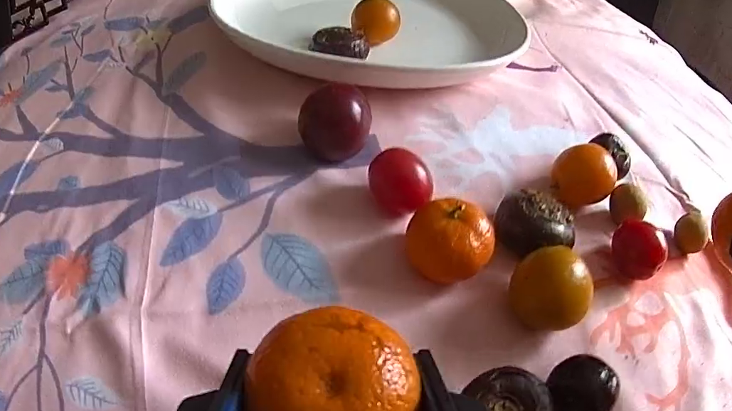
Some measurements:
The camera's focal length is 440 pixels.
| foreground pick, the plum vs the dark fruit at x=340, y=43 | the plum |
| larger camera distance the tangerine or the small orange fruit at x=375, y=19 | the small orange fruit |
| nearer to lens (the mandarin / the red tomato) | the mandarin |
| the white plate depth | 13.7 inches |
